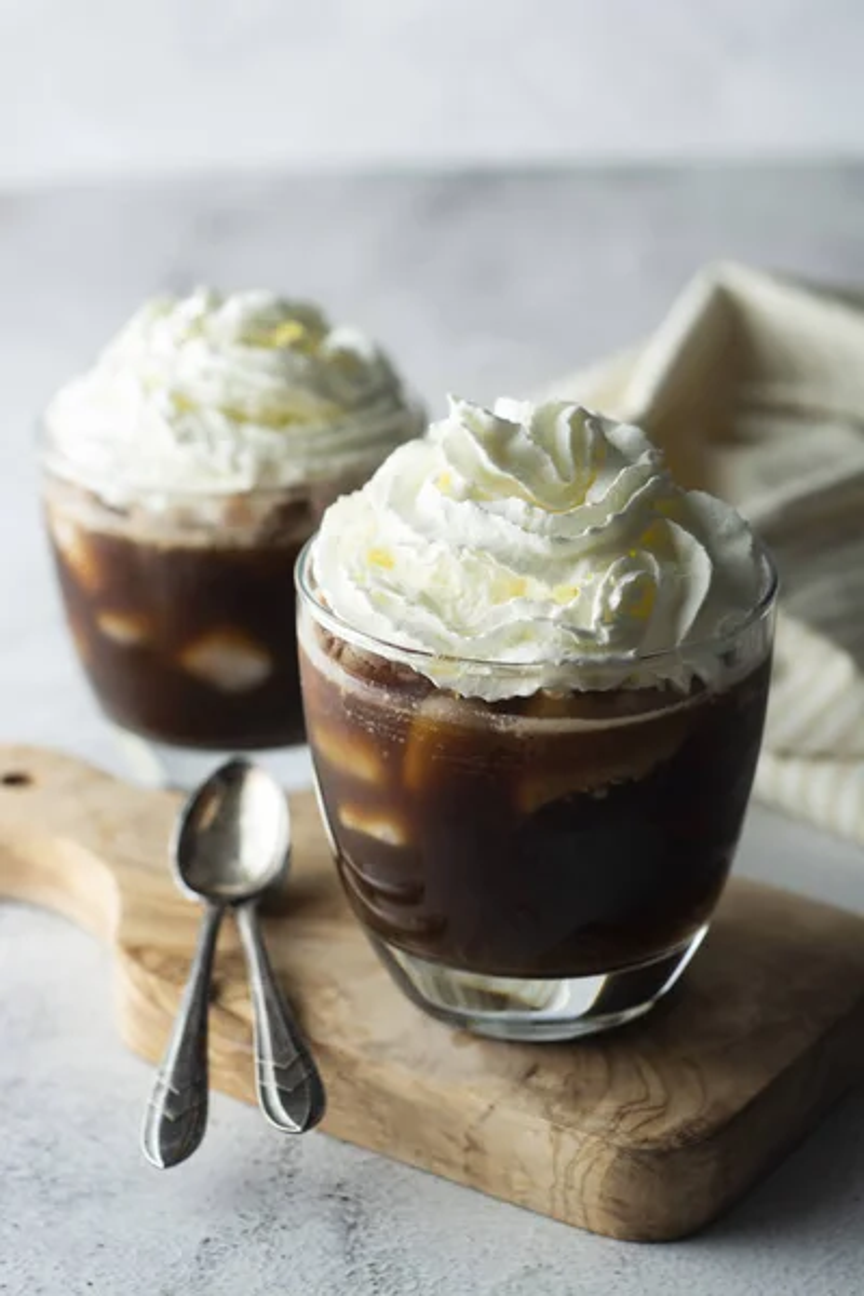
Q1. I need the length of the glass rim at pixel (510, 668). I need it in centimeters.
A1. Around 7.9 centimeters

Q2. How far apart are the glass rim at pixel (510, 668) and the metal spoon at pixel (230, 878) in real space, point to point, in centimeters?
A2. Around 12.4 centimeters

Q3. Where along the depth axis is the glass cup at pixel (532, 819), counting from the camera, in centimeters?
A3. Around 56.6 centimeters

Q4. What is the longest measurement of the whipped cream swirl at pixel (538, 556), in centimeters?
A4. Around 7.8 centimeters

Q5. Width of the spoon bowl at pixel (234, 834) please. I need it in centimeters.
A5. Around 2.4 centimeters

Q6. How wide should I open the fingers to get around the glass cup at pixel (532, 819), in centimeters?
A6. Around 7.6 centimeters

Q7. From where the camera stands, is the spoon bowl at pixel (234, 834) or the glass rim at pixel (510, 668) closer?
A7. The glass rim

